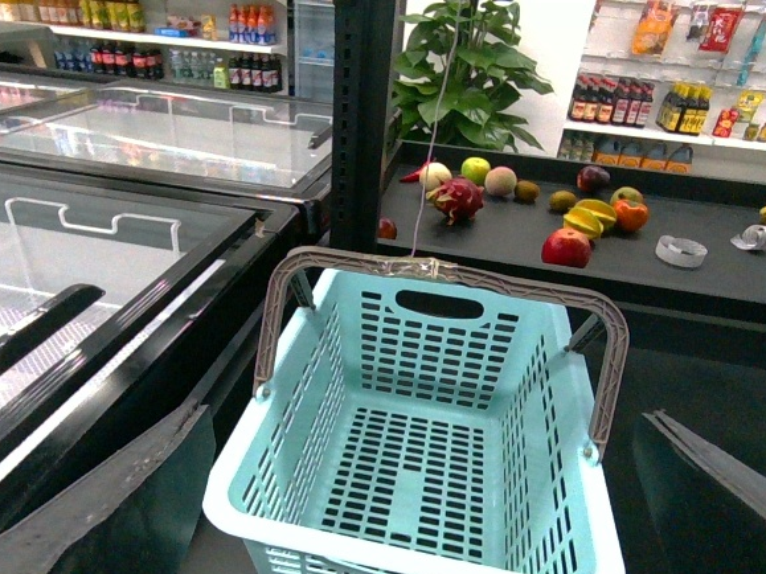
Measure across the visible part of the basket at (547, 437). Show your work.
True size ≈ 28.9 cm
Edges: (236, 429), (603, 468)
Size in the image = √((603 - 236)² + (468 - 429)²) = 369 px
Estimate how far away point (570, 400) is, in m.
0.467
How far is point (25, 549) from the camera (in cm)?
6.1
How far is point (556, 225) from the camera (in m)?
1.328
